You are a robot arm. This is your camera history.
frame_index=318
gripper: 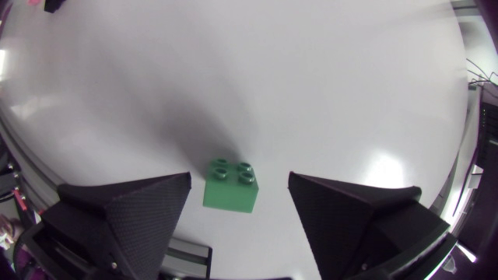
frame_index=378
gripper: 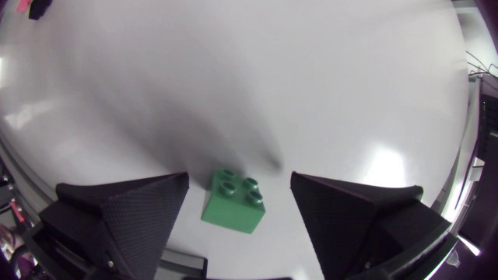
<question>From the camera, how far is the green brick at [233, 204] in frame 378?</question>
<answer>roughly 8.8 centimeters</answer>
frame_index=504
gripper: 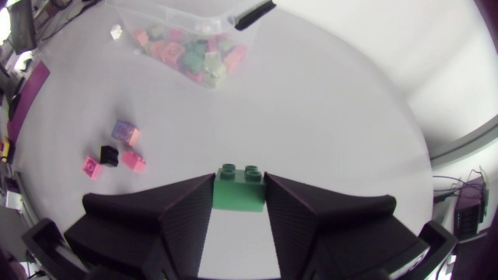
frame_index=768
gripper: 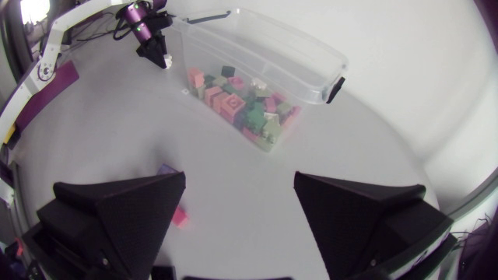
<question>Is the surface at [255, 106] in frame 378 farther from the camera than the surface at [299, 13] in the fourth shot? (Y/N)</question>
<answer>N</answer>
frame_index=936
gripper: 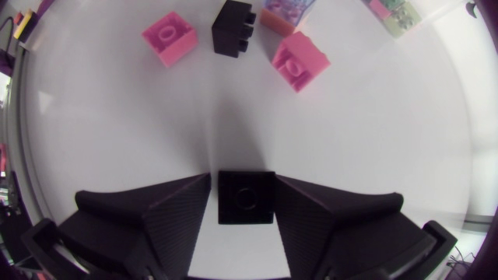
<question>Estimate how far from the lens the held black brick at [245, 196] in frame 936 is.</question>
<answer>roughly 11.2 centimeters</answer>
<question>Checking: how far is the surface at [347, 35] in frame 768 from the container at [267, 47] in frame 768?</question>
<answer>roughly 30.0 centimeters</answer>
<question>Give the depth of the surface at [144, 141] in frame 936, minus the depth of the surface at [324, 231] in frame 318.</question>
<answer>5.2 centimeters</answer>
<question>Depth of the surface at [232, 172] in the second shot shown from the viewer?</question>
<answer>roughly 11.1 centimeters</answer>
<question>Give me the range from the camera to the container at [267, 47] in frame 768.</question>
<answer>roughly 35.6 centimeters</answer>
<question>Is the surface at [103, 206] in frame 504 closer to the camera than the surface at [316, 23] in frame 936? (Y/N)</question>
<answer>Y</answer>
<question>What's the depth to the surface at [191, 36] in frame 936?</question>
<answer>roughly 10.9 centimeters</answer>
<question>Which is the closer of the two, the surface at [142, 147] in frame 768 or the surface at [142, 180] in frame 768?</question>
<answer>the surface at [142, 180] in frame 768</answer>
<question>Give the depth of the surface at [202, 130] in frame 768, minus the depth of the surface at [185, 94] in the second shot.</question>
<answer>23.2 centimeters</answer>
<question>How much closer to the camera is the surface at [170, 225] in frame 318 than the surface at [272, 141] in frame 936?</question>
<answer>4.3 centimeters</answer>
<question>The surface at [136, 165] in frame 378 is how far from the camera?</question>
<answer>roughly 11.0 centimeters</answer>
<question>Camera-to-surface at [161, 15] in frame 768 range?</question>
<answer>roughly 33.2 centimeters</answer>
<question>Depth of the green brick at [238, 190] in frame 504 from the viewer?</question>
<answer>roughly 9.5 centimeters</answer>
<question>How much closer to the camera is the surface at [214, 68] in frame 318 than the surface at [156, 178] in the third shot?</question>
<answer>14.4 centimeters</answer>
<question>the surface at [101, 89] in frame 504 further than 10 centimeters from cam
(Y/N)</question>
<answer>Y</answer>
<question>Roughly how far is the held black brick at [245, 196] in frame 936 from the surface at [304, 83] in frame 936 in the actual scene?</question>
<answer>roughly 8.6 centimeters</answer>
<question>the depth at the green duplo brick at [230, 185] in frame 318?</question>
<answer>roughly 9.8 centimeters</answer>
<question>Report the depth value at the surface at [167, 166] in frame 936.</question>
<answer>roughly 11.4 centimeters</answer>
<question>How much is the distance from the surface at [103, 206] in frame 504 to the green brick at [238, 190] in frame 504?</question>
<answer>roughly 7.2 centimeters</answer>
